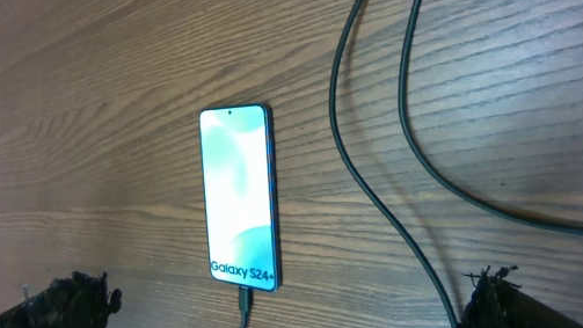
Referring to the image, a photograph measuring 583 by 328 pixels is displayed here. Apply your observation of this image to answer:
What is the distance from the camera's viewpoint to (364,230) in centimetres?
28.0

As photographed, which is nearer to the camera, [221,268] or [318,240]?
[318,240]

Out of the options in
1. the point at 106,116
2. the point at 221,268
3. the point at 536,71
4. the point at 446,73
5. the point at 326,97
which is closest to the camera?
the point at 536,71

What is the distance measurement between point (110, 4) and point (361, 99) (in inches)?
12.04

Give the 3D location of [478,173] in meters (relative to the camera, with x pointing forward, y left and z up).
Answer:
(0.238, -0.118, -0.006)

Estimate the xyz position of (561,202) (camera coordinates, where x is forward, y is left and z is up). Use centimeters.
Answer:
(21.7, -15.7, -2.2)

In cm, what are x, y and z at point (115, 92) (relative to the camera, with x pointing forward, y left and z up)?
(41.1, 19.4, 7.9)

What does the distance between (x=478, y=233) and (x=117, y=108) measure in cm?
37.0

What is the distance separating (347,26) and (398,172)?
0.359 feet

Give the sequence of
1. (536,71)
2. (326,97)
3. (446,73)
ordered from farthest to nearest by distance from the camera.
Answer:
(326,97)
(446,73)
(536,71)

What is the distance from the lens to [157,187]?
0.39 metres

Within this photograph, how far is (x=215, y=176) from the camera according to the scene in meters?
0.34

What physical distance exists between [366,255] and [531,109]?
0.477ft

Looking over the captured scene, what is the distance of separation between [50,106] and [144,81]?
186 millimetres

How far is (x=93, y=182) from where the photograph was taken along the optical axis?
0.45 m

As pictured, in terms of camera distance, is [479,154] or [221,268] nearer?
[479,154]

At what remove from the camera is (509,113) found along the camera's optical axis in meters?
0.23

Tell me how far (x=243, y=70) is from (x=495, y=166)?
0.676 ft

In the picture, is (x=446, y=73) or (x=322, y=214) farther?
(x=322, y=214)

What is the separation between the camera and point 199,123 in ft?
1.15

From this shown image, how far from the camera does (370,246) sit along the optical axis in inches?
11.01

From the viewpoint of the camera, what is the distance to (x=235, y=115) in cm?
31.8

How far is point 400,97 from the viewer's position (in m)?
0.25
